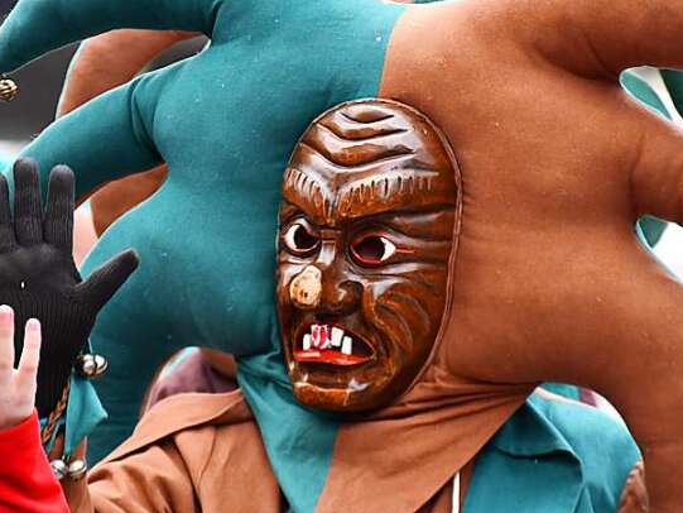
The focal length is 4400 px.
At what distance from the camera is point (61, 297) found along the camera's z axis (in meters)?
5.45

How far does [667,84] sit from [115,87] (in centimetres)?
100

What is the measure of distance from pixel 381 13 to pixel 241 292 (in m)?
0.45

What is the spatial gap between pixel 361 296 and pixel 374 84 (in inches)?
12.5

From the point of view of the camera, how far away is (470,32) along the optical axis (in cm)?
622

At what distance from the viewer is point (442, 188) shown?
6.20m

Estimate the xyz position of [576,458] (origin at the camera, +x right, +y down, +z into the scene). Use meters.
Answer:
(0.34, 0.29, 6.38)

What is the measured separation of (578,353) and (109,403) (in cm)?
91

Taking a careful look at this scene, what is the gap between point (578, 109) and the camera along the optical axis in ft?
20.1

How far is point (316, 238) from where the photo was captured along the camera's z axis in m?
6.26

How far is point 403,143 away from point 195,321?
49 cm

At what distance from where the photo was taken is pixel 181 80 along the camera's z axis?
6471mm

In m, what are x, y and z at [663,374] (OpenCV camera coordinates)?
(0.45, 0.16, 6.12)

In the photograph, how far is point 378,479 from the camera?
20.5 feet

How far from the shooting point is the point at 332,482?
20.6 ft

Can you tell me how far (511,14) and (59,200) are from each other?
91 cm

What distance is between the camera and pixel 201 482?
21.0 feet

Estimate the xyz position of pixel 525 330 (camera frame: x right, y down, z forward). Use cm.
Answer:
(26, 10, 616)

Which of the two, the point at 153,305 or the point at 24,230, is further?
the point at 153,305
